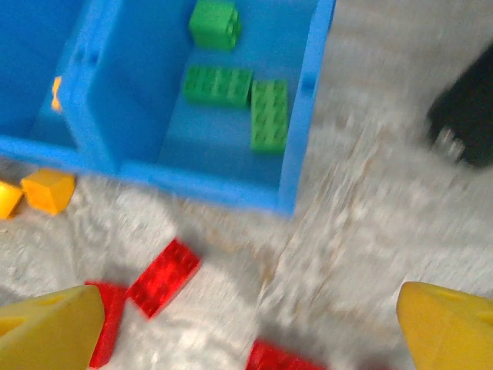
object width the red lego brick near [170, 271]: 3.3 cm
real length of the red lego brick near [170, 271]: 6.1 cm
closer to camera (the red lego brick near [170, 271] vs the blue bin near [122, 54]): the blue bin
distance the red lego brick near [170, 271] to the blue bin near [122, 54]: 17.2 cm
